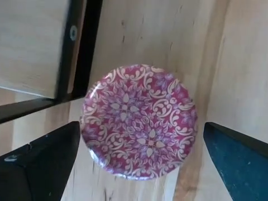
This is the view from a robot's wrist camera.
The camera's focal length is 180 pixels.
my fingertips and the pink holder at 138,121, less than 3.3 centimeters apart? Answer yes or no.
yes
